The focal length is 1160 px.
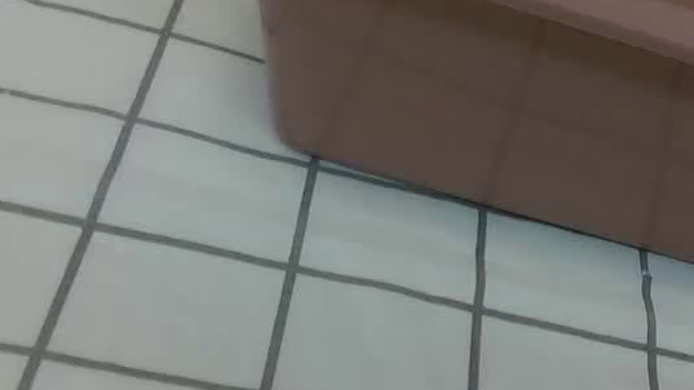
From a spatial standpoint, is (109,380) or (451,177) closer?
(109,380)

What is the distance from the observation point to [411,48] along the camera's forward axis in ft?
0.89

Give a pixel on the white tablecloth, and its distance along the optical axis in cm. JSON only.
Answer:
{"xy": [151, 371], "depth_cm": 26.0}

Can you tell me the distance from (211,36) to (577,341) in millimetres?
140

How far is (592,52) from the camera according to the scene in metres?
0.26

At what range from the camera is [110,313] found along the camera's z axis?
0.27 meters

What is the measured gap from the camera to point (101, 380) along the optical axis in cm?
25.6

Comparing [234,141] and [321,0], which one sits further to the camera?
[234,141]

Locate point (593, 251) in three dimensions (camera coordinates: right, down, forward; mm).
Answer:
(68, 15, 319)

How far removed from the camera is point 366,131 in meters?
0.30

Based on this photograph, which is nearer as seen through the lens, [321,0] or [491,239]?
[321,0]

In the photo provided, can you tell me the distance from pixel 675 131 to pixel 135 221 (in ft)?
0.43

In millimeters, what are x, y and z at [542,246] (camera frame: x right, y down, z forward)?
(53, 14, 316)

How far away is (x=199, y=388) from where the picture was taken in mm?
259

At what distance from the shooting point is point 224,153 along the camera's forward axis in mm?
315

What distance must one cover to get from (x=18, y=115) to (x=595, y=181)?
0.15 meters

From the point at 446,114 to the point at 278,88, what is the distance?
4.3 centimetres

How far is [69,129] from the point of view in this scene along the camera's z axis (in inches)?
12.17
